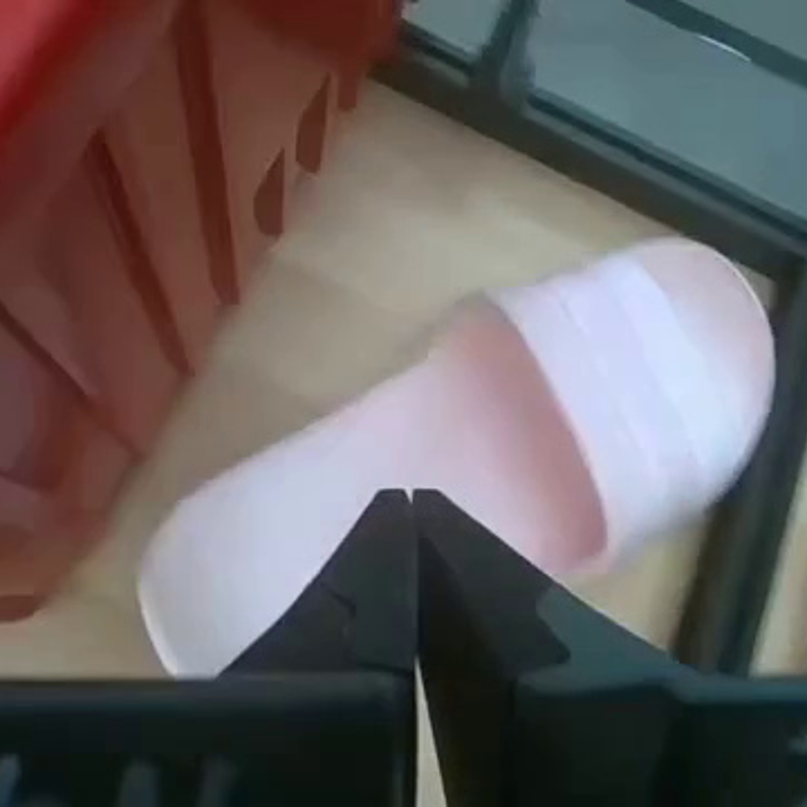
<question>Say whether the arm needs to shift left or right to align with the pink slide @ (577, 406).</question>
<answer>right</answer>
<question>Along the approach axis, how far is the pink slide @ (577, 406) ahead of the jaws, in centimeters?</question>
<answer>11.0 cm</answer>
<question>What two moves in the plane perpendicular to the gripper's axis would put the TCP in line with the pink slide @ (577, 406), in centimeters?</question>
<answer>right: 5.6 cm, down: 2.3 cm</answer>
